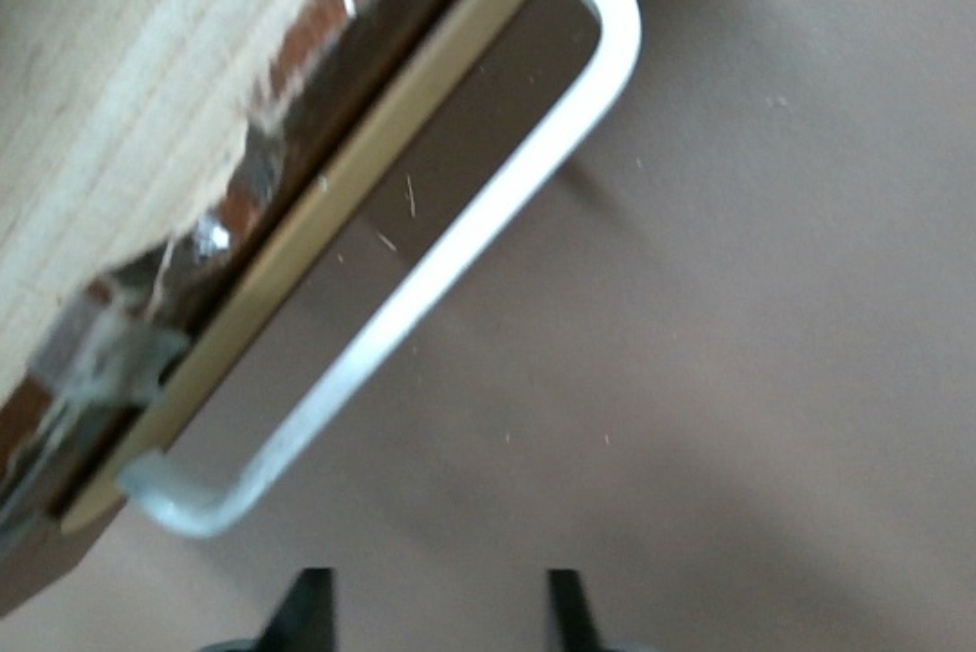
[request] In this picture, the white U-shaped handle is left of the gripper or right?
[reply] Left, no doubt.
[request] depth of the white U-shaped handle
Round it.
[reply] Maybe 18 centimeters.
